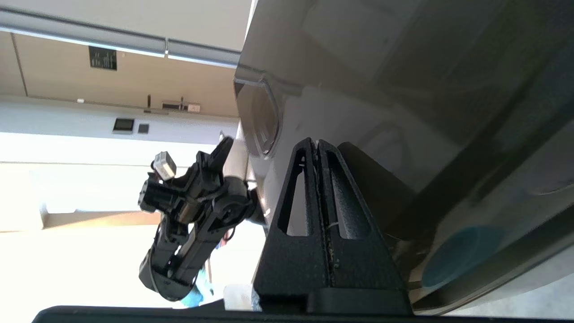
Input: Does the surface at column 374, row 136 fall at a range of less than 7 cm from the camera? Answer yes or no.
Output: No.
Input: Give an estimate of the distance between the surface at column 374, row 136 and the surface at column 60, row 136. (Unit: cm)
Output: That's roughly 236.0 cm.
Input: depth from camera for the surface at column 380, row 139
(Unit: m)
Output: Close to 0.131 m.
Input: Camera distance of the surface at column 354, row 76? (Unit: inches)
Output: Depth: 5.8 in.
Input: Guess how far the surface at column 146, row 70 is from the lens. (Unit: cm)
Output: Depth: 212.4 cm.
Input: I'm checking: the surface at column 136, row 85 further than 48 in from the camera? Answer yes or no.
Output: Yes.
